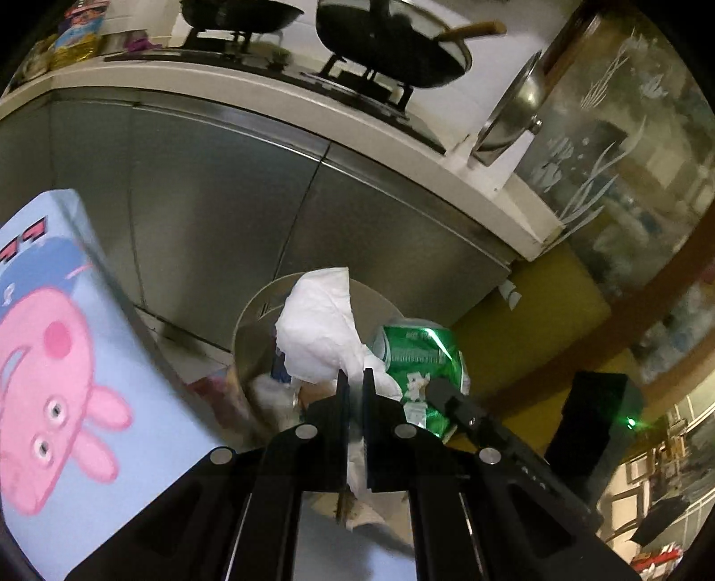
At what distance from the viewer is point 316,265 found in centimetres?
47.5

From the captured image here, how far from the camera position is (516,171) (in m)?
0.50

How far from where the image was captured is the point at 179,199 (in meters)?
0.40

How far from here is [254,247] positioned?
46.1 centimetres

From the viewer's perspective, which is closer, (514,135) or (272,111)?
(272,111)

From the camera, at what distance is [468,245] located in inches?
16.09

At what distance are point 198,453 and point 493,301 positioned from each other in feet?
1.70

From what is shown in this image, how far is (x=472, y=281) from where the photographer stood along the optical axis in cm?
45.9

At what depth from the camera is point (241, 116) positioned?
0.29 metres

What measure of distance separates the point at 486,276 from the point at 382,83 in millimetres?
480

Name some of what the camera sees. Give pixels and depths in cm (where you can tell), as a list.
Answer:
- pink cartoon pig [58, 358]
- crumpled white tissue [320, 326]: 12.8 cm
- green can [420, 358]
- round trash bin [250, 313]: 25.4 cm
- white counter [277, 83]: 27.3 cm

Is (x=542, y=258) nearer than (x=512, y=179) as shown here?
Yes

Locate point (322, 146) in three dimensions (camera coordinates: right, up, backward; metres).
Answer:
(-0.042, 0.219, -0.328)

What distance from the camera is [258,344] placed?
11.98 inches

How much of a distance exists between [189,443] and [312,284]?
0.417ft

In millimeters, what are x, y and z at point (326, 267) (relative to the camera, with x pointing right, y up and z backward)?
(-46, 69, -473)

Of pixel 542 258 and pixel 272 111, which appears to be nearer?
pixel 272 111

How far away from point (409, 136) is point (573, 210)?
1.044 ft
